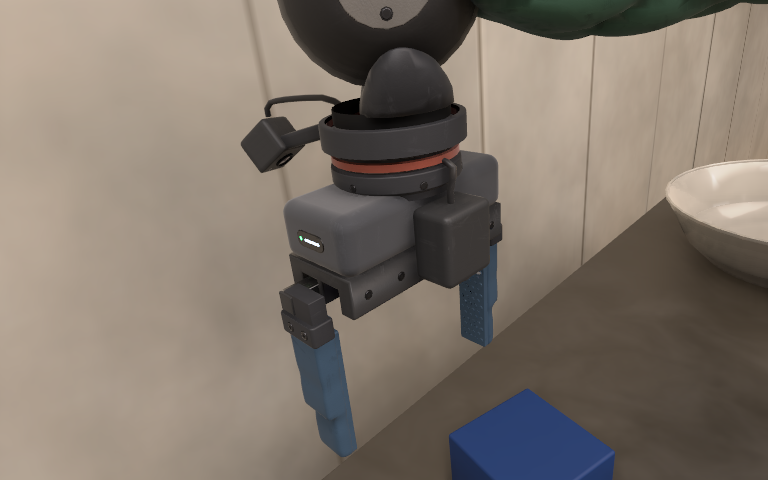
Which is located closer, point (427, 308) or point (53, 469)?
point (53, 469)

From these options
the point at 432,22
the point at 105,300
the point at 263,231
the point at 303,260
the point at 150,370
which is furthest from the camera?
the point at 263,231

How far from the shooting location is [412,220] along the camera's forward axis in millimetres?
231

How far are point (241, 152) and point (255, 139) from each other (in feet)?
0.391

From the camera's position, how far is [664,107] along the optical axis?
0.999m

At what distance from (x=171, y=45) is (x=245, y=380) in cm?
27.6

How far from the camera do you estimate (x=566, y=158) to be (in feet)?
2.504

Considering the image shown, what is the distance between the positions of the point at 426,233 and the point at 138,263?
0.233 m

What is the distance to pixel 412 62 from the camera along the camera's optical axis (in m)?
0.193

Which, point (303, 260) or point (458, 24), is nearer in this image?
point (458, 24)

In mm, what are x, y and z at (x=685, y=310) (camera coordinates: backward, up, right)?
(-483, -67, 288)

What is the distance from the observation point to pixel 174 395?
0.399 m

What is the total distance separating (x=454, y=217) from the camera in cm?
21.8

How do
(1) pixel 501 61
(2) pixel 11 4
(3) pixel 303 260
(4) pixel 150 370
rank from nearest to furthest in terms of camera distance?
(3) pixel 303 260
(2) pixel 11 4
(4) pixel 150 370
(1) pixel 501 61

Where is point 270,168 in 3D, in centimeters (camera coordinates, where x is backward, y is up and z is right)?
(-28.9, 4.1, -6.5)

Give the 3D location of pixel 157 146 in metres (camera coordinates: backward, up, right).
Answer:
(-0.347, 0.064, -0.156)

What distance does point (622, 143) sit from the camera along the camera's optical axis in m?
0.896

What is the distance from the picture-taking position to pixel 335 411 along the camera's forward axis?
245 millimetres

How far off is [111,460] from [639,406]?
39.7 cm

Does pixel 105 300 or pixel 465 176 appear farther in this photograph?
pixel 105 300

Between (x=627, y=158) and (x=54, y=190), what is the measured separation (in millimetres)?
904

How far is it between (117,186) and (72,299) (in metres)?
0.080

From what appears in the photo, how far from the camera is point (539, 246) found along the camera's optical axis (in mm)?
768
